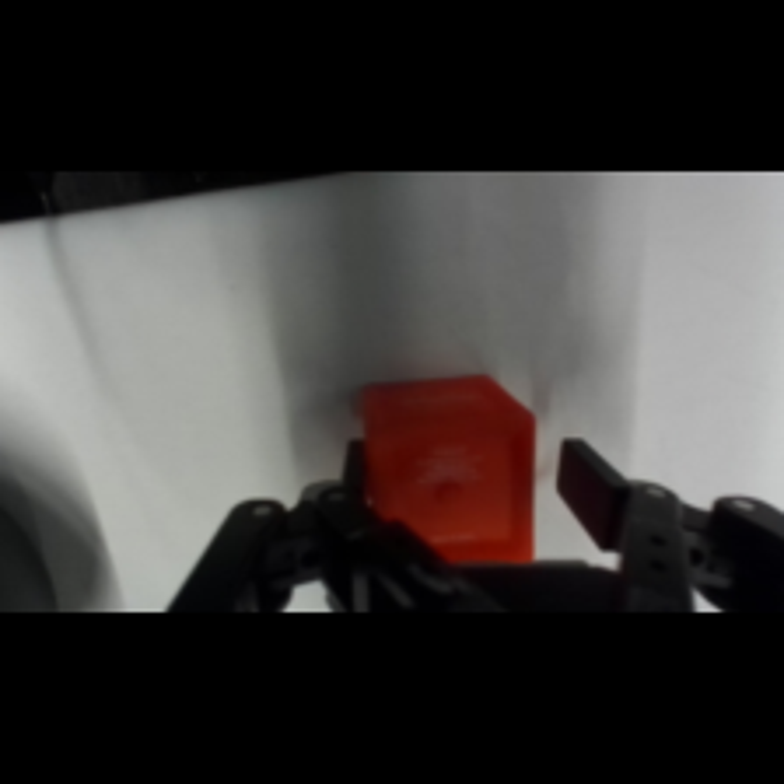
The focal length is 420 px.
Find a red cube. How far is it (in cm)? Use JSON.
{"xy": [449, 470], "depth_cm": 13.1}
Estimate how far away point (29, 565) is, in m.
0.183
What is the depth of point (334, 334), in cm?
17.1
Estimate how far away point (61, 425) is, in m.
0.175
